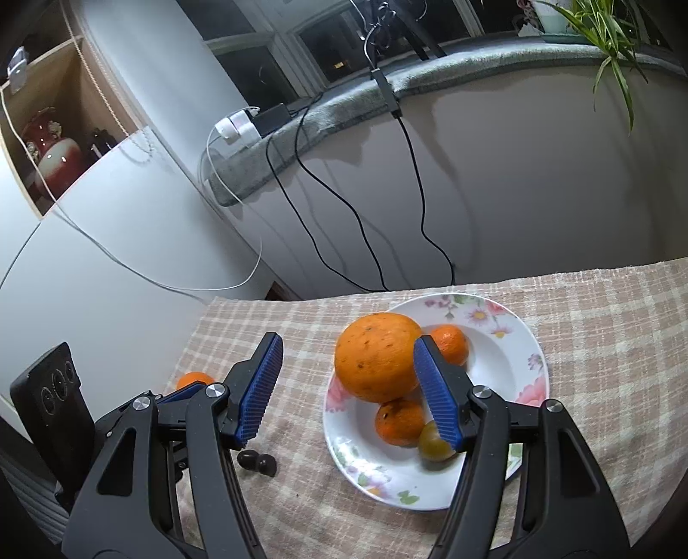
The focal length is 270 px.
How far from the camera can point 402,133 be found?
316 mm

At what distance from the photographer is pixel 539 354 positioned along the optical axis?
0.141 metres

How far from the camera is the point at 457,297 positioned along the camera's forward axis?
21.2cm

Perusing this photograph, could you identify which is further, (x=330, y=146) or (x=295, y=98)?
(x=295, y=98)

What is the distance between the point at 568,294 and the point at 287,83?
1.148 meters

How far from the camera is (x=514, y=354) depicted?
0.527 feet

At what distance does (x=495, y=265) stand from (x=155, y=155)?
2.354ft

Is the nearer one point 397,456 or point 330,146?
point 397,456

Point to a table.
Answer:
[602, 344]

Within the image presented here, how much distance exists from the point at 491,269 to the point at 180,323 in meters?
0.616

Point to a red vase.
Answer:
(52, 155)

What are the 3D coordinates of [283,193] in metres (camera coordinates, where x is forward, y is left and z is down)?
(0.459, 0.114, -0.143)

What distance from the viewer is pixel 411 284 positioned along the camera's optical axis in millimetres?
551

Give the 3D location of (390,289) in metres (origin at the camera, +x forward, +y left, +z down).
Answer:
(0.582, -0.099, 0.039)

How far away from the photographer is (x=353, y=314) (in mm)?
303

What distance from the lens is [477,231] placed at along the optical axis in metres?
0.397

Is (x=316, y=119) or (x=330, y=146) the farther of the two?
(x=330, y=146)

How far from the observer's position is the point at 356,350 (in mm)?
175

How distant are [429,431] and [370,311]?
159 mm
